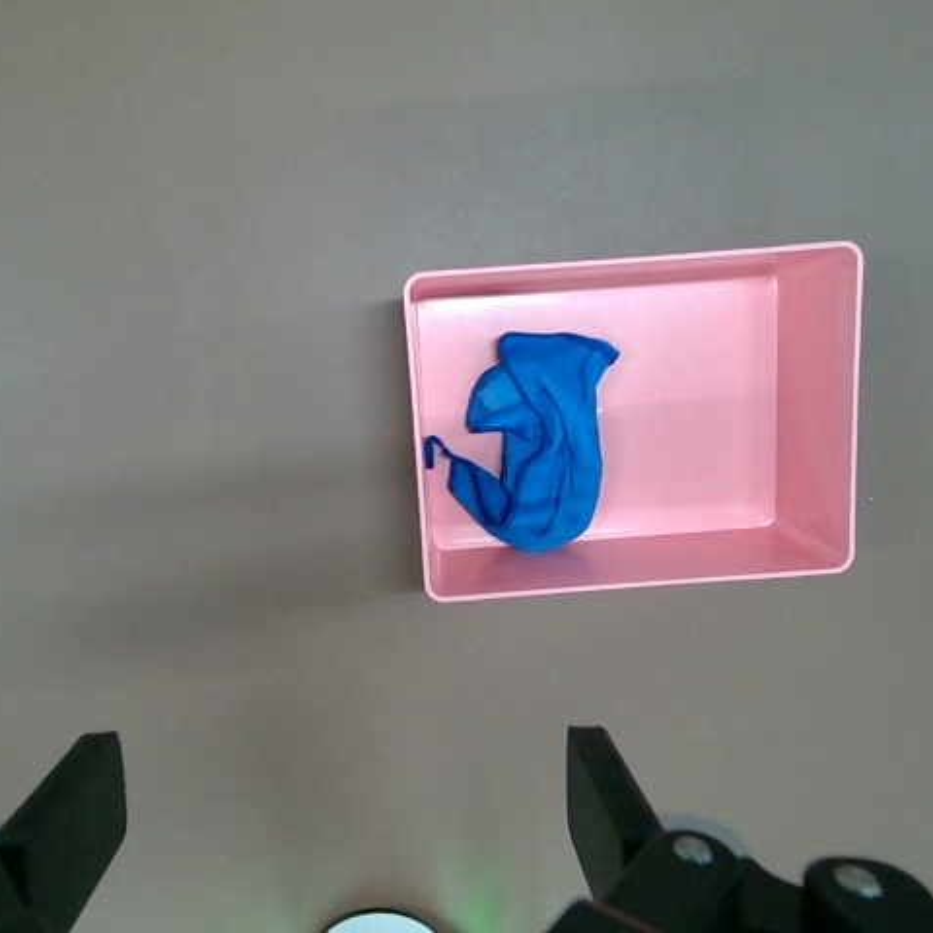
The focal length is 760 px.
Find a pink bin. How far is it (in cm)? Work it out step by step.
Position in the image: (821, 409)
Edges: (415, 438), (854, 407)
Size in pixels = sqrt((854 - 415)^2 + (438 - 407)^2) = 440 px
Actual size: about 33.1 cm
Depth = focal length * actual size / size in pixels = 760 * 33.1 / 440 = 57.2 cm
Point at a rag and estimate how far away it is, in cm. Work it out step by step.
Position in the image: (547, 442)
Edges: (503, 538), (530, 332)
Size in pixels = sqrt((530 - 503)^2 + (538 - 332)^2) = 208 px
Actual size: about 17.0 cm
Depth = focal length * actual size / size in pixels = 760 * 17.0 / 208 = 62.1 cm
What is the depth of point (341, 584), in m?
0.664
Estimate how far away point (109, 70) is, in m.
0.588
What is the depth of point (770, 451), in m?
0.638
